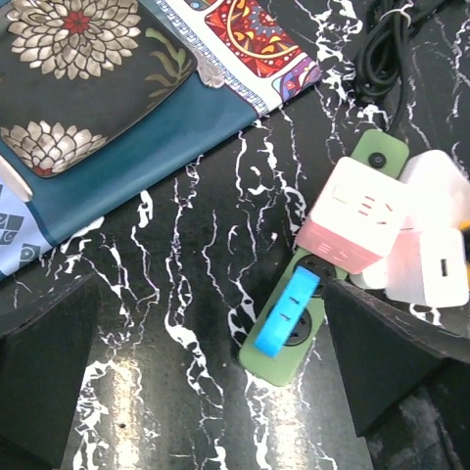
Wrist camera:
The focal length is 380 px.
Q: Quick check: is the gripper on the right side of the plug at (356, 217)? (Y/N)
A: N
Q: Is the end effector's horizontal position to the right of the white adapter at (428, 276)? (Y/N)
A: N
